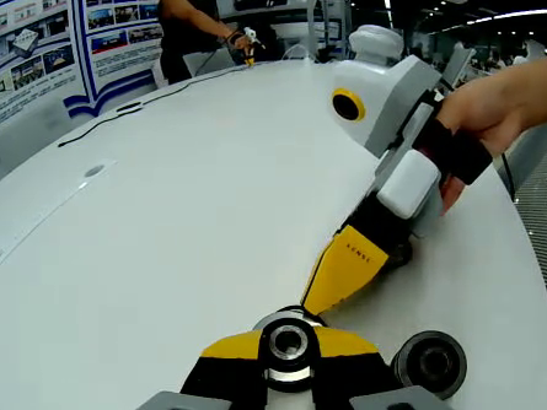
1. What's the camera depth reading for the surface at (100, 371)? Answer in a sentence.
Seen from the camera, the surface at (100, 371) lies at a depth of 4.5 inches.
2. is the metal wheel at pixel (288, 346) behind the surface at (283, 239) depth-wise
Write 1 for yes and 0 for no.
0
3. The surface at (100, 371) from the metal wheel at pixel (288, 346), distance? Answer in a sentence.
The distance from the surface at (100, 371) to the metal wheel at pixel (288, 346) is 5.0 inches.
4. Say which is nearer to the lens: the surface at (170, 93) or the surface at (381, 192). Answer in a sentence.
Of the surface at (170, 93) and the surface at (381, 192), the one in front from the camera's view is the surface at (381, 192).
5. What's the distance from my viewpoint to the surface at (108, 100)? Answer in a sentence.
The surface at (108, 100) lies at roughly 71.9 inches from the camera.
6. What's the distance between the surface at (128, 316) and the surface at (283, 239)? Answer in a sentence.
In the real scene, the surface at (128, 316) and the surface at (283, 239) are separated by 5.2 inches, point to point.
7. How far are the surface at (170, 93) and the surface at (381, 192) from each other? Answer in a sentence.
The surface at (170, 93) and the surface at (381, 192) sit about 37.6 inches from each other.
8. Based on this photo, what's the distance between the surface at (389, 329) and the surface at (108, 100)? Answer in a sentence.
The estimated distance from the surface at (108, 100) to the surface at (389, 329) is 98.2 inches.
